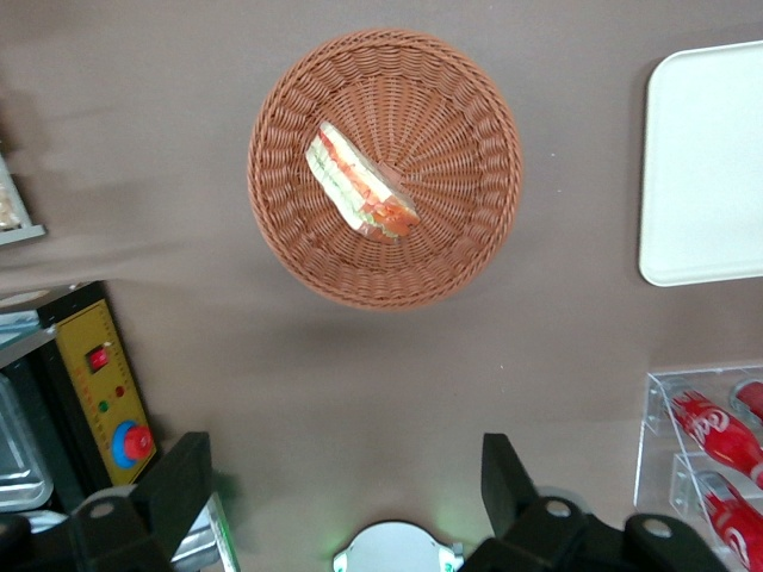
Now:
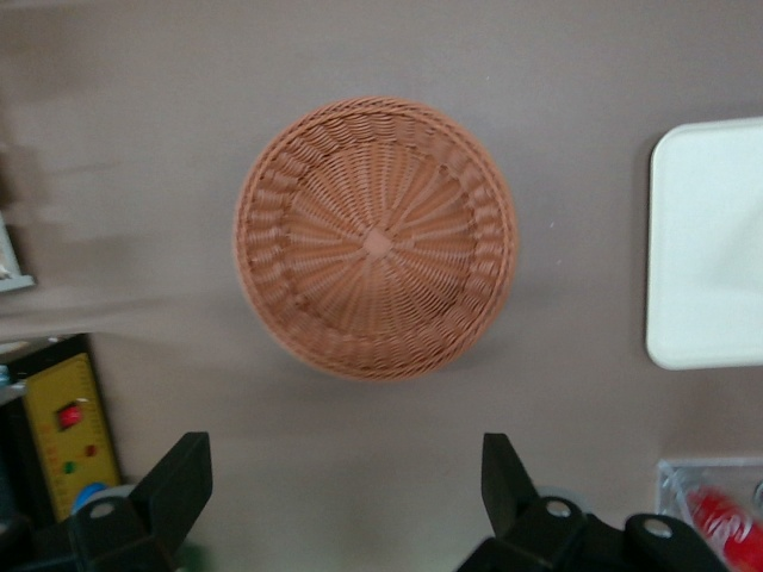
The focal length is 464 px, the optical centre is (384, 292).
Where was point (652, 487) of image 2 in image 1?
[641, 396]
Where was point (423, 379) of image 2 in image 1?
[433, 308]
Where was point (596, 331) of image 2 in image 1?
[593, 256]
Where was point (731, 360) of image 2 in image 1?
[715, 277]
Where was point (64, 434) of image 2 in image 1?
[96, 375]
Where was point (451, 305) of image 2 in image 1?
[458, 236]
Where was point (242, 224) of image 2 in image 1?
[256, 163]
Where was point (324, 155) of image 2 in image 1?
[332, 91]
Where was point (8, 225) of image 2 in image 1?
[13, 175]
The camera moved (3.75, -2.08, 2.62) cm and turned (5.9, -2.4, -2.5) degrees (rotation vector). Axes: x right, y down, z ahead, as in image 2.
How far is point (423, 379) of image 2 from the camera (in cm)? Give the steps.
Same point in image 1: (433, 308)
Lens distortion: small
Without the rotation = (433, 308) rotated by (-5.9, 2.4, 2.5) degrees = (451, 359)
Parallax in x = 451 − 423 = 28 px
Pixels from centre = 451 − 384 = 67 px
Depth = (focal length × move right − pixels from centre × move ahead) / parallax = (464 × 3.75 − 67 × 2.62) / 28 = (1740 − 175.54) / 28 = 1564.46 / 28 = 55.9 cm
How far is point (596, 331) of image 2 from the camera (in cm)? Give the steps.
Same point in image 1: (593, 256)
Lens distortion: small
Without the rotation = (593, 256) rotated by (-5.9, 2.4, 2.5) degrees = (617, 313)
Parallax in x = 617 − 596 = 21 px
Pixels from centre = 617 − 384 = 233 px
Depth = (focal length × move right − pixels from centre × move ahead) / parallax = (464 × 3.75 − 233 × 2.62) / 21 = (1740 − 610.46) / 21 = 1129.54 / 21 = 53.8 cm
